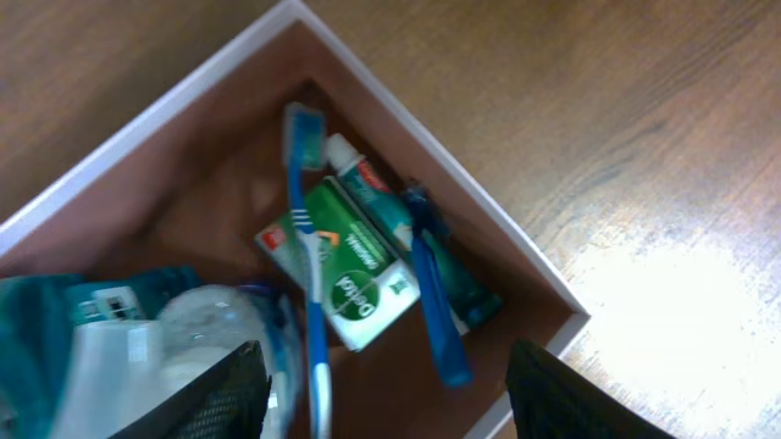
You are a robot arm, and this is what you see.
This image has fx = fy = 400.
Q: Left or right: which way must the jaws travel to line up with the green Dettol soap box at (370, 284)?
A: Left
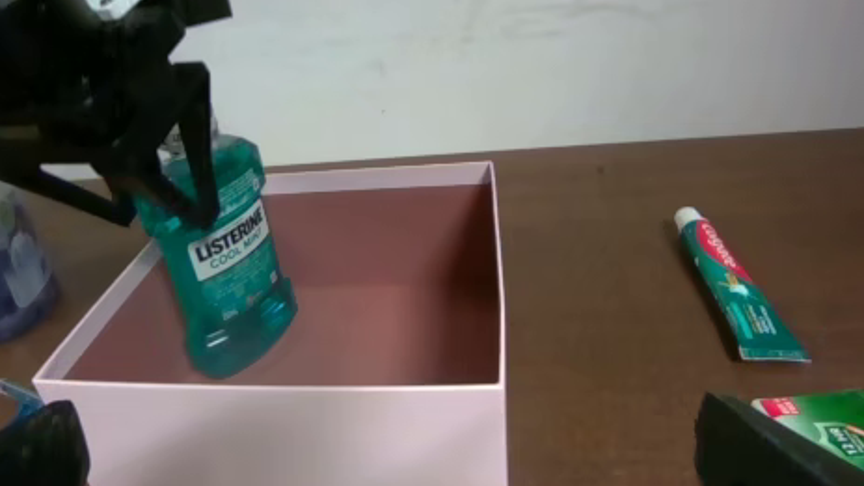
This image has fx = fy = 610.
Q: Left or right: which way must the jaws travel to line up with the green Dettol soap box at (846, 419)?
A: Right
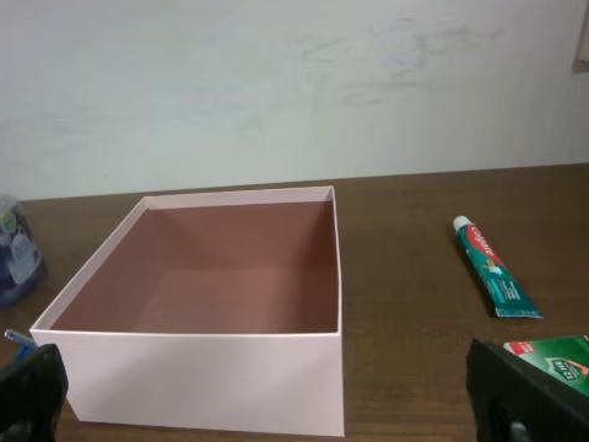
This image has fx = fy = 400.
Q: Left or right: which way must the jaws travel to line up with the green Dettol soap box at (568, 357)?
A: Right
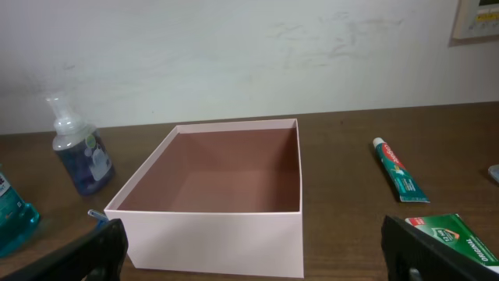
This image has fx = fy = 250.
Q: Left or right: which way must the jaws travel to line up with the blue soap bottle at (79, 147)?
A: Left
